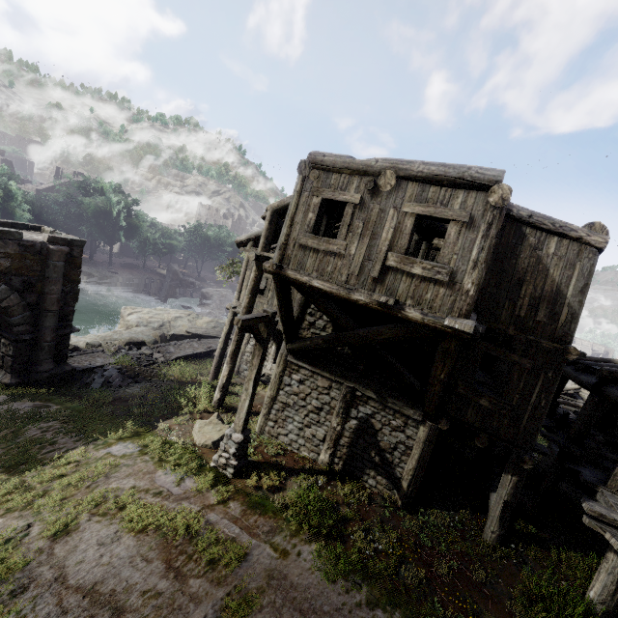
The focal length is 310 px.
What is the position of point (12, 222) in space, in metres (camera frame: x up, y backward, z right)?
(3.31, -11.83, -11.37)

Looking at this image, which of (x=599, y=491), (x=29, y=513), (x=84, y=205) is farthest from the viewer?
(x=84, y=205)

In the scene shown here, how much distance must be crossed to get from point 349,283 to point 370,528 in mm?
6162

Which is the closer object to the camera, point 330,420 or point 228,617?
point 228,617

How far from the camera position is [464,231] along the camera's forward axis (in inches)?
246

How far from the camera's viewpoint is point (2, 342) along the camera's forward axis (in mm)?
11383

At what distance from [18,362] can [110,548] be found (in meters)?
9.48

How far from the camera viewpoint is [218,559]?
598 centimetres

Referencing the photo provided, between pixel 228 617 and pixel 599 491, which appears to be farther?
pixel 599 491

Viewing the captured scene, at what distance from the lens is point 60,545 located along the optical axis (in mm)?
5629

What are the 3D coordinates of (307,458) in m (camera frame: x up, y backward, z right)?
(-4.87, -10.09, -0.05)

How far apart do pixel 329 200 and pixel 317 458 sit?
7891 millimetres

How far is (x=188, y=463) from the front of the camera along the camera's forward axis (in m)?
8.52

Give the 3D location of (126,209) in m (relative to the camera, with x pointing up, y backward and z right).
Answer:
(13.96, -43.16, -25.42)

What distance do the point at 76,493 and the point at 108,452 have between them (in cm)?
150

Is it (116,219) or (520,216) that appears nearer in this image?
(520,216)

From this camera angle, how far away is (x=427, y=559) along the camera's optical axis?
23.8 ft

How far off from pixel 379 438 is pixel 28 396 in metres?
11.6

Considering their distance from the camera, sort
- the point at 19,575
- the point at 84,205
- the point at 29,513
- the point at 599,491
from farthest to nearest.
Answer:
the point at 84,205
the point at 599,491
the point at 29,513
the point at 19,575

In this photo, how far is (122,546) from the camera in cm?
585

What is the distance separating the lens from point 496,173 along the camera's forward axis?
6008 mm

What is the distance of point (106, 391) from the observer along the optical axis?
12898 millimetres

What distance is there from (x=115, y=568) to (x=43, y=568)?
109cm
